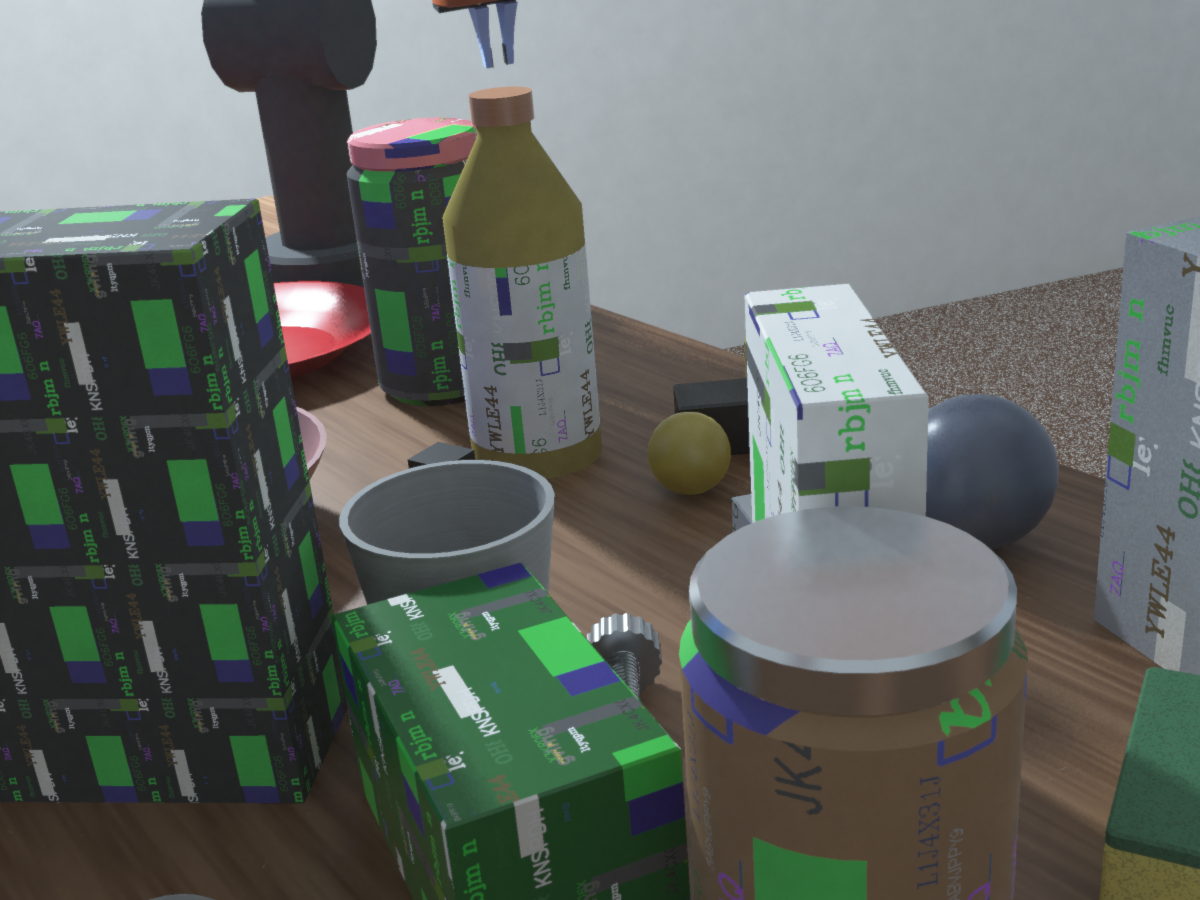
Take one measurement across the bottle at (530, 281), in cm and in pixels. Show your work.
Real span ≈ 6.7 cm
Opposite edges: (451, 289), (587, 277)
Span in pixels = √((587 - 451)² + (289 - 277)²) = 137 px
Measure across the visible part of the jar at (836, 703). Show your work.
Real span ≈ 8.0 cm
Opposite edges: (682, 703), (1024, 703)
Span in pixels = 1024 - 682 = 342 px
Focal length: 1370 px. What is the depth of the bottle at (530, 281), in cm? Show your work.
Distance from the camera = focal length × real span / span in pixels = 1370 × 6.7 / 137 = 67.0 cm
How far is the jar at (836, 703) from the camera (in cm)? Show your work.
Distance from the camera = focal length × real span / span in pixels = 1370 × 8.0 / 342 = 32.0 cm
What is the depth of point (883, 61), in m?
3.280
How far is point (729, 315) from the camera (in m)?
3.388
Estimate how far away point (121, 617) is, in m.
0.443
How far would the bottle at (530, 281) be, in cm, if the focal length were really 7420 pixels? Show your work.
Distance from the camera = focal length × real span / span in pixels = 7420 × 6.7 / 137 = 362.9 cm
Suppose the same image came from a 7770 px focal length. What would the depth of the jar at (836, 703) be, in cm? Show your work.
Distance from the camera = focal length × real span / span in pixels = 7770 × 8.0 / 342 = 181.8 cm
